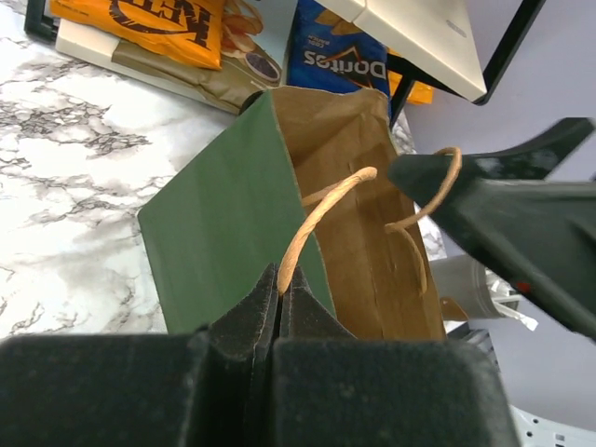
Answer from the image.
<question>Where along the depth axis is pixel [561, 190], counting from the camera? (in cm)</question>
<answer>The depth of pixel [561, 190] is 12 centimetres.</answer>
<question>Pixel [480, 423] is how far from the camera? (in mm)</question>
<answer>The estimated depth of pixel [480, 423] from the camera is 29 millimetres.</answer>
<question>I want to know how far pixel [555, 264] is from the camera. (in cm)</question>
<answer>The estimated depth of pixel [555, 264] from the camera is 12 centimetres.</answer>
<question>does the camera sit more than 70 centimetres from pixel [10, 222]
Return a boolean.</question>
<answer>false</answer>
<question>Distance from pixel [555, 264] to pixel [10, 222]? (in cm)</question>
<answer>Pixel [10, 222] and pixel [555, 264] sit about 41 centimetres from each other.</answer>
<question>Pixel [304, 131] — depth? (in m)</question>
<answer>The range from the camera to pixel [304, 131] is 0.27 metres.</answer>
